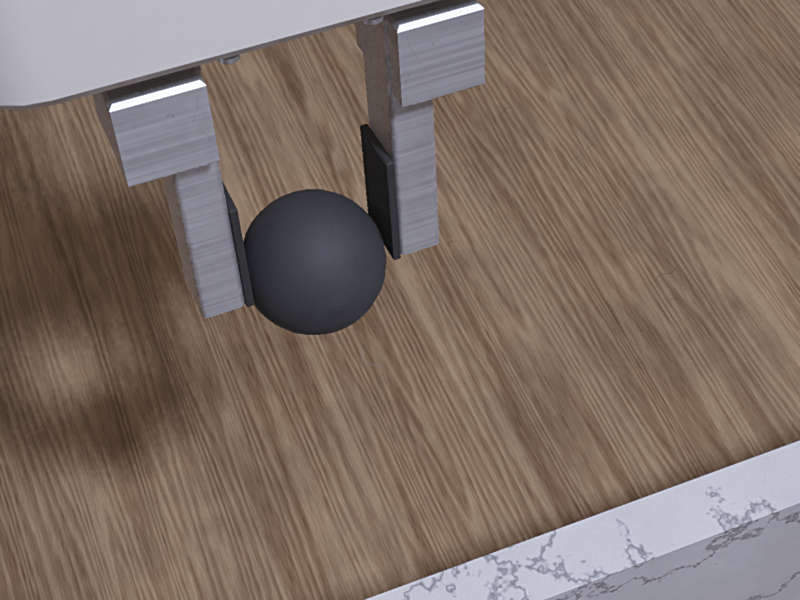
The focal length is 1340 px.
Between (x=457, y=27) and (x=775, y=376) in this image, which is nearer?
(x=457, y=27)

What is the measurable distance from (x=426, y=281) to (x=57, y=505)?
8.60 inches

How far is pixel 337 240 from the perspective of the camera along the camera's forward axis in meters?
0.348

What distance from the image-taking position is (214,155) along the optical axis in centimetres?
31.1

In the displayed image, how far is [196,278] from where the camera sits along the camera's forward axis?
0.341 m

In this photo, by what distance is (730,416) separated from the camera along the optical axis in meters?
0.662

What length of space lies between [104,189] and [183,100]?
452mm

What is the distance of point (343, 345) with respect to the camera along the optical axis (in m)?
0.680

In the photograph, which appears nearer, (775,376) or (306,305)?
(306,305)

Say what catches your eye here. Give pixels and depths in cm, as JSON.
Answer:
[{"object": "ball", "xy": [314, 261], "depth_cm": 34.6}]

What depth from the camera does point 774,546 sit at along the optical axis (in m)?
0.462

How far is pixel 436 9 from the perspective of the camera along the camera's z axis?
0.313 m

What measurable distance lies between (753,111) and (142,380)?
38.6 cm

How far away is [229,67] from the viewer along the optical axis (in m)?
0.793

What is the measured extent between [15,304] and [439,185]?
0.236 meters

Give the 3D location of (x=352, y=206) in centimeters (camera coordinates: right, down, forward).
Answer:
(-1.3, -2.5, 35.8)

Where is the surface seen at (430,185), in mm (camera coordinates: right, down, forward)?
(8, -30, 351)

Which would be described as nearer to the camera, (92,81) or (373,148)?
(92,81)
